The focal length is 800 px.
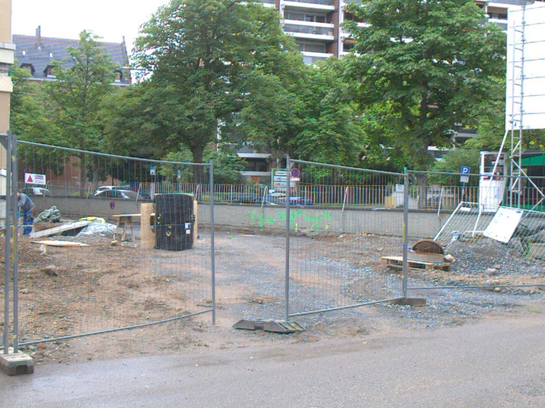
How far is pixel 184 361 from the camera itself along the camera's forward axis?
25.1 feet

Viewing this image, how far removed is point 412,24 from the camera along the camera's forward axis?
3328cm

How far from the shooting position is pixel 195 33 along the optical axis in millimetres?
38869

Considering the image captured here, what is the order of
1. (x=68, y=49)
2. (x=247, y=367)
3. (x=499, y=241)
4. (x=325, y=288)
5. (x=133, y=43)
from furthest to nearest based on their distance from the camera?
1. (x=68, y=49)
2. (x=133, y=43)
3. (x=499, y=241)
4. (x=325, y=288)
5. (x=247, y=367)

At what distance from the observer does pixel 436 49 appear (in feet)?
98.4

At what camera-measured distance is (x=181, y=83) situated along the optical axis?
39768 mm

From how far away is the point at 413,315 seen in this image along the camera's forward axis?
1138 centimetres

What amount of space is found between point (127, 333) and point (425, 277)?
8.15 meters

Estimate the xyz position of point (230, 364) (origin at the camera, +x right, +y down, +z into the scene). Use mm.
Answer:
(-397, 1436, 7483)

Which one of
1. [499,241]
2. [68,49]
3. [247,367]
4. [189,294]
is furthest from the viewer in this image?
[68,49]

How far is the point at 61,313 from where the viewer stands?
1002cm

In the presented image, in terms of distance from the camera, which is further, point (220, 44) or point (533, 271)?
point (220, 44)

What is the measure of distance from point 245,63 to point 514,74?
17.2 metres

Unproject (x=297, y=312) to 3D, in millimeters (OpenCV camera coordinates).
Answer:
(347, 1482, 11493)

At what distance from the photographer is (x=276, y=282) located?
1498 centimetres

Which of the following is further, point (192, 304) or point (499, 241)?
point (499, 241)

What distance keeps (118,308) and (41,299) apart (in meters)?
1.45

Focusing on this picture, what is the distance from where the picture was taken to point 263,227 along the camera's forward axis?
31.8 metres

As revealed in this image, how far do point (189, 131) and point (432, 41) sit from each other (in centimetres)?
1591

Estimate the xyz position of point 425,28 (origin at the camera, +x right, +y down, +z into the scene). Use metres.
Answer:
(5.79, -6.33, 30.43)

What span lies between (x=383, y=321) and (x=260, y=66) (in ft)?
105

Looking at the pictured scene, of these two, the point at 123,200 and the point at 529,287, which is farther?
the point at 123,200

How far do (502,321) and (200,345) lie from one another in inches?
174
